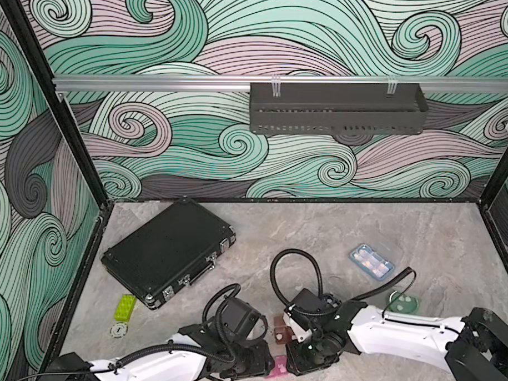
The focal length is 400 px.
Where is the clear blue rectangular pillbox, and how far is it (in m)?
(376, 264), 1.079 m
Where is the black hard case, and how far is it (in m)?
(157, 259), 1.023 m
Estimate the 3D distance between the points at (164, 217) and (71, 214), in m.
0.25
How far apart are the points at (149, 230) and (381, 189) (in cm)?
70.1
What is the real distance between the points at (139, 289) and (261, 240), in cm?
35.5
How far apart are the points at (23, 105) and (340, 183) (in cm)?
84.5
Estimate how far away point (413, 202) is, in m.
1.23
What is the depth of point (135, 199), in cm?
127.7
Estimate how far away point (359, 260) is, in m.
1.08
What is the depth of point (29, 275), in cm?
92.3
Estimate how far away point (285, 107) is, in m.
0.97
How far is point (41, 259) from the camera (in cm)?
97.1
